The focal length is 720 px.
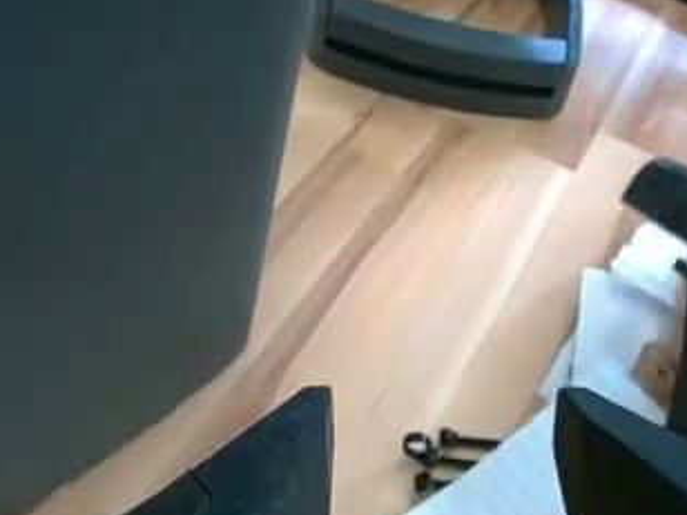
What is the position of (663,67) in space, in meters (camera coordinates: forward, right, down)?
(0.532, 0.236, -0.139)

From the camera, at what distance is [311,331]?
1.085 ft

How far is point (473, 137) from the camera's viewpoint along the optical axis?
442mm

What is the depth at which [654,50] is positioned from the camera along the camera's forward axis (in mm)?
544

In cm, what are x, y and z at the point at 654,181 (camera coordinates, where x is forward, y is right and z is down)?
(24.9, 10.8, -2.6)

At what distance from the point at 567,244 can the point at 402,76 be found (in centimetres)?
14.5

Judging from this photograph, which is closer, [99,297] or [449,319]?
[99,297]

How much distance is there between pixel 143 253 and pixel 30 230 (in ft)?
0.145

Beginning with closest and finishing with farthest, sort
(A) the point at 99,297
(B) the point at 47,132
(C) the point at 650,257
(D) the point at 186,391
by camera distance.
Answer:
(B) the point at 47,132
(A) the point at 99,297
(D) the point at 186,391
(C) the point at 650,257

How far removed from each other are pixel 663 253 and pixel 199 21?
1.027 ft

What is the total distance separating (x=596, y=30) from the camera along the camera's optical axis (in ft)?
1.799

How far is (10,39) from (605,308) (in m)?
0.306

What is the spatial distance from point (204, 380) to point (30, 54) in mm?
185

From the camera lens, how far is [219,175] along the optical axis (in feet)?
0.683

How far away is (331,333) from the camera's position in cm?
33.2

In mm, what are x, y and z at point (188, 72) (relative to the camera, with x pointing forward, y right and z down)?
(169, -36, -42)

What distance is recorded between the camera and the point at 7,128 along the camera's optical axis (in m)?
0.144

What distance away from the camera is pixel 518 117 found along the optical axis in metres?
0.462

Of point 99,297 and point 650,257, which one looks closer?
point 99,297

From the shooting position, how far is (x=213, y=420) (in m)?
0.294

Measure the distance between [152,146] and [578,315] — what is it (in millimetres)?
249

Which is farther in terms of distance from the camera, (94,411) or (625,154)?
(625,154)

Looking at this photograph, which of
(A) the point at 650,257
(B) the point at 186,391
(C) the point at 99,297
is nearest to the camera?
(C) the point at 99,297
